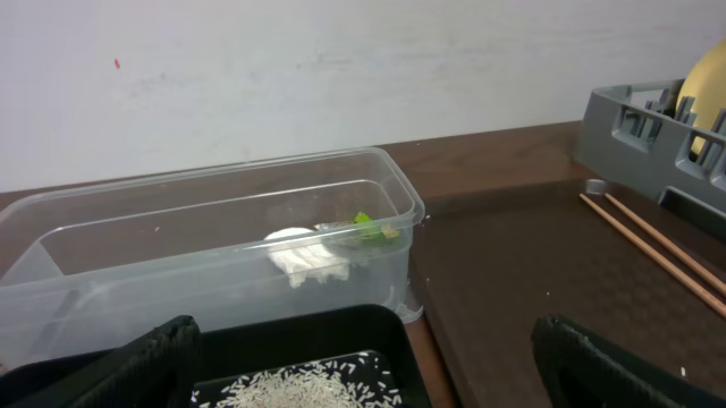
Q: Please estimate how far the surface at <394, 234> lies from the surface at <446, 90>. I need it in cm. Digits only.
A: 41.0
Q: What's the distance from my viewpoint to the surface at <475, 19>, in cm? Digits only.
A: 55.7
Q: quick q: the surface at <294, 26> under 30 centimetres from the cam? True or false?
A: False
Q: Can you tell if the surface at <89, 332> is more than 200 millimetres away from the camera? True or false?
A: True
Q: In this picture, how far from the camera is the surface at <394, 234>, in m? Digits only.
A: 0.263
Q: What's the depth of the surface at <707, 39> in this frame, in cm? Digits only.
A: 65.2
